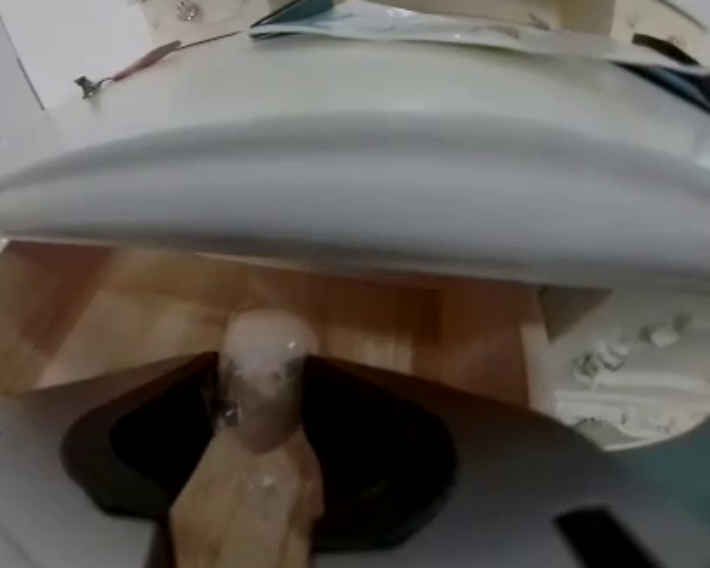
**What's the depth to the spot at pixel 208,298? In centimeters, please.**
It's about 16.8 cm away.

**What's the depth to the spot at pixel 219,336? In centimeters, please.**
It's about 15.4 cm away.

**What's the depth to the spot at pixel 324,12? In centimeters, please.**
It's about 9.9 cm away.

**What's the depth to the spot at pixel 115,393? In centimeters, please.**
It's about 5.0 cm away.

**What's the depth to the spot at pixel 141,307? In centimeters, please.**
It's about 15.5 cm away.

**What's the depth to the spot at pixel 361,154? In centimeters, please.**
It's about 3.4 cm away.

